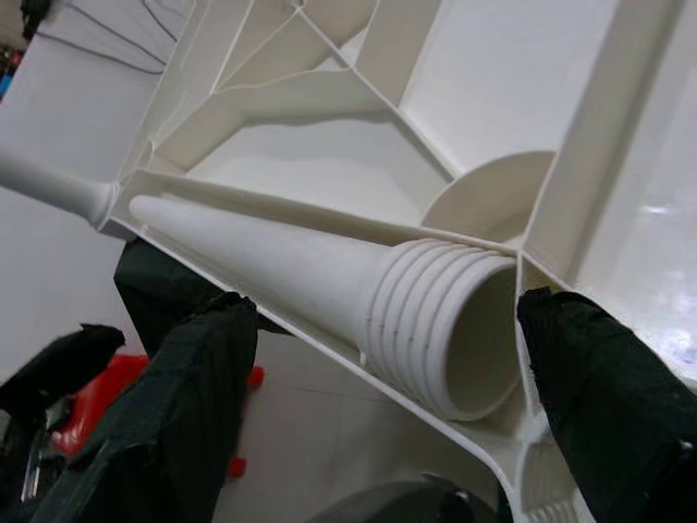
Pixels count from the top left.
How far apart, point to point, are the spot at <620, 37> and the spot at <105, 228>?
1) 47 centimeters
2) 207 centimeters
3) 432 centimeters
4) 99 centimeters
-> 1)
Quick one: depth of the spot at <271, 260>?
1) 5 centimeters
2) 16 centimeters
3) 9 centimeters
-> 2)
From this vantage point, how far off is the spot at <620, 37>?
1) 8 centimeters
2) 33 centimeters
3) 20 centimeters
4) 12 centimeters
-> 4)
